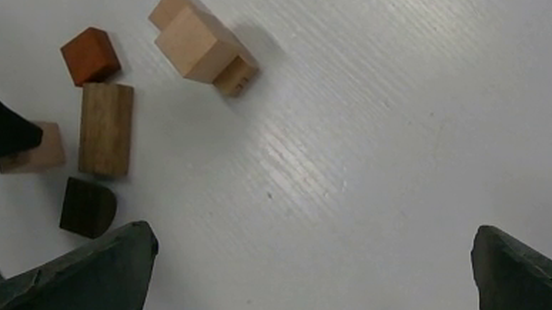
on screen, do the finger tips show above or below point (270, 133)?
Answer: below
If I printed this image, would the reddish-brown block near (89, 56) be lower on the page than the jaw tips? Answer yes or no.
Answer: no
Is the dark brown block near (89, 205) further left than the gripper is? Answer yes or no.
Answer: yes
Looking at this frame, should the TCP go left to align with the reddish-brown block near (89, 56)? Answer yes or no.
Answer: yes
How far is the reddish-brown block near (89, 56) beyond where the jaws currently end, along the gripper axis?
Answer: about 20.6 centimetres
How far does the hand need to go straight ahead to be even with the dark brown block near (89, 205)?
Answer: about 13.1 centimetres
